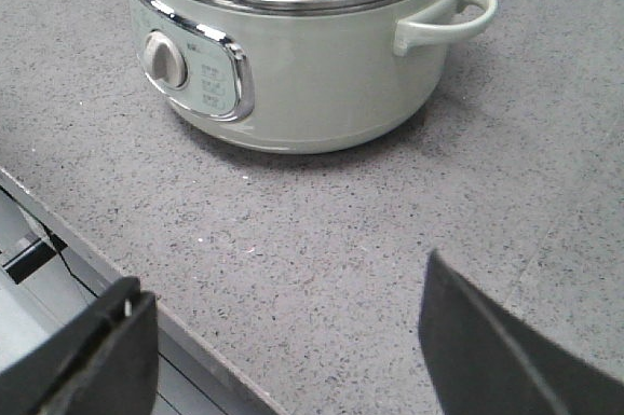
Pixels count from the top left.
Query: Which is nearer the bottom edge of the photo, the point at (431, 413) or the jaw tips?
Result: the point at (431, 413)
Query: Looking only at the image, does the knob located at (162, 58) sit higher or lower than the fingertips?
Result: higher
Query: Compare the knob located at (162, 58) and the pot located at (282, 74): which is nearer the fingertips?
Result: pot
